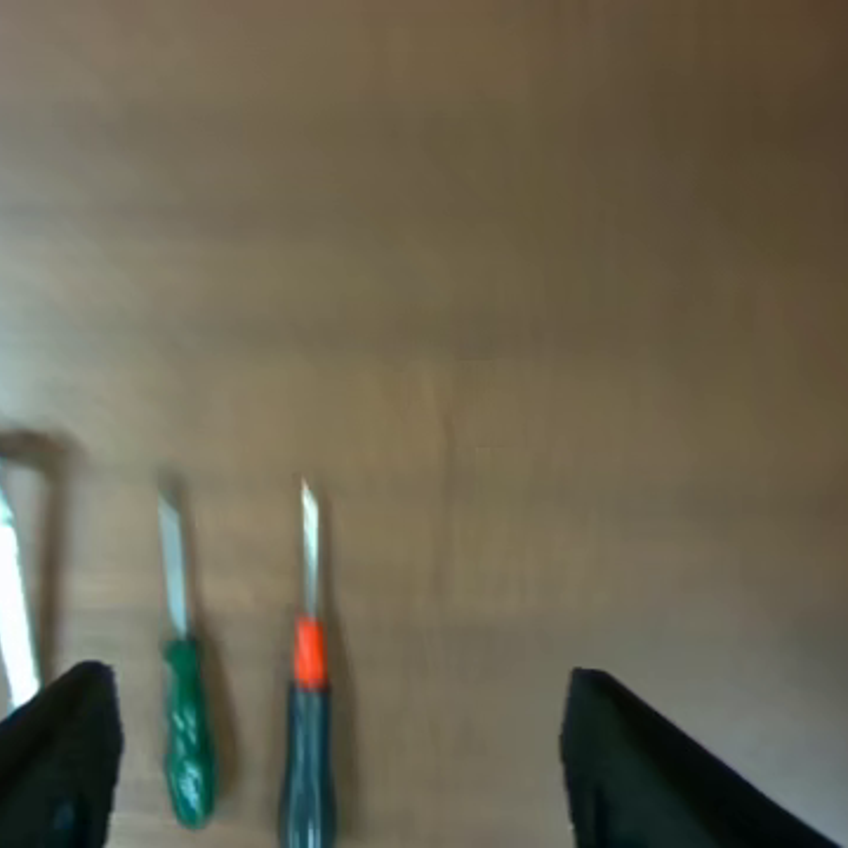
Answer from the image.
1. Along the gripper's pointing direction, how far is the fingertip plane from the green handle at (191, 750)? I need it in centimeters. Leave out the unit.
14.2
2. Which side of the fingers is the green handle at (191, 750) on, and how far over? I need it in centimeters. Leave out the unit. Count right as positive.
-5.8
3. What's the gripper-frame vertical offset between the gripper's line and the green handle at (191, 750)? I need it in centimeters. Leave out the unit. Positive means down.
16.5
